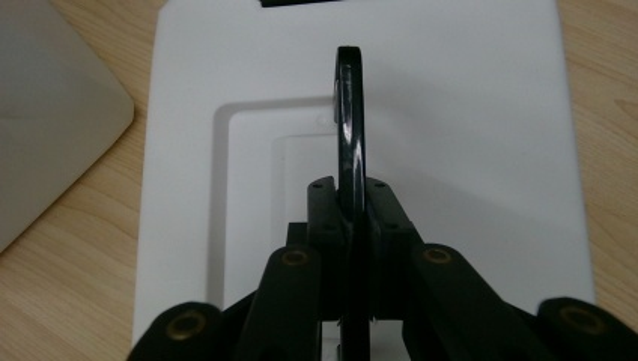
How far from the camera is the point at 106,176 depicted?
18.8cm

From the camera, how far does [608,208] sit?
157 millimetres

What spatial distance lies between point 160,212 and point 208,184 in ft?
0.10

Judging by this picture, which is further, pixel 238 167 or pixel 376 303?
pixel 238 167

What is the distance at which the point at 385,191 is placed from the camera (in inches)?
3.71

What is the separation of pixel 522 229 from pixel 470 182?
0.03m

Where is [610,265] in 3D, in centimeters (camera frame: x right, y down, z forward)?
(13.9, 4.1, 15.5)

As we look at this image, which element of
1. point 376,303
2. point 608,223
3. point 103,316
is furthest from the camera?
point 103,316

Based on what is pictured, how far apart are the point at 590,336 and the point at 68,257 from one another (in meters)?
0.23

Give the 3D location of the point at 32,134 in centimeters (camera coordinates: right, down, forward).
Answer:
(-12.7, -2.0, 14.4)

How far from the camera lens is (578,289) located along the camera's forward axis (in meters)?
0.13

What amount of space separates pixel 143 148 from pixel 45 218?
0.07 meters

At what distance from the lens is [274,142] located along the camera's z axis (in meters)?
0.17

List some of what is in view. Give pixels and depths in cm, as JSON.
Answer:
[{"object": "white lid", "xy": [482, 151], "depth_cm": 15.6}]

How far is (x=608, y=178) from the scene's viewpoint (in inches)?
6.23

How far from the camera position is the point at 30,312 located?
0.19 metres

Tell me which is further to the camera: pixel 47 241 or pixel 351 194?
pixel 47 241

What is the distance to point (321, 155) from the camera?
167 millimetres
